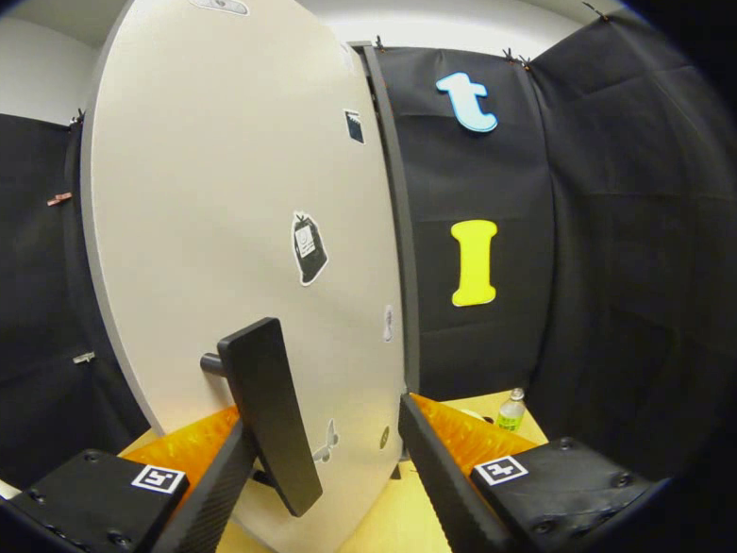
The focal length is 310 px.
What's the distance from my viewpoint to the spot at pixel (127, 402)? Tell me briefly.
85.0 centimetres or so.
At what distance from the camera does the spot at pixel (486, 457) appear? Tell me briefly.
Around 8.3 centimetres.
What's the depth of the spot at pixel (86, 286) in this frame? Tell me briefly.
That's 76.9 centimetres.
